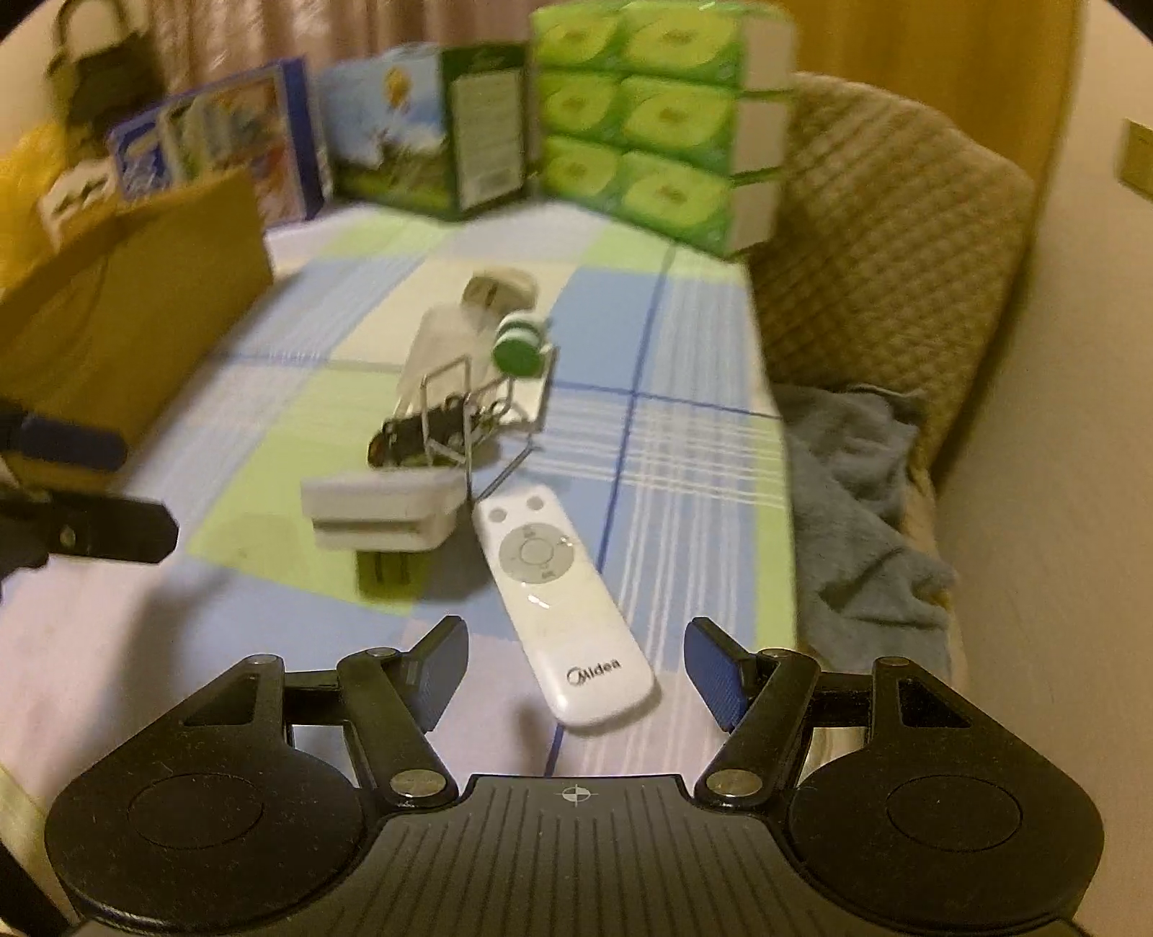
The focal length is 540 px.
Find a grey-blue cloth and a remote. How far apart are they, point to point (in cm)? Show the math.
Grey-blue cloth: pixel (866, 590), depth: about 54.3 cm
Remote: pixel (582, 652), depth: about 20.0 cm
Difference in the image plane: about 33.1 cm
Depth difference = 54.3 - 20.0 = 34.3 cm
Straight-line distance = sqrt(difference in the image plane^2 + depth difference^2) = sqrt(33.1^2 + 34.3^2) = 47.7 cm
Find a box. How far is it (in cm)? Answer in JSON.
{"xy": [422, 125], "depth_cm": 44.2}
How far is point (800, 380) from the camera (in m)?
0.70
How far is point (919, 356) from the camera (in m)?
0.62
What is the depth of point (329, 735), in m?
0.17
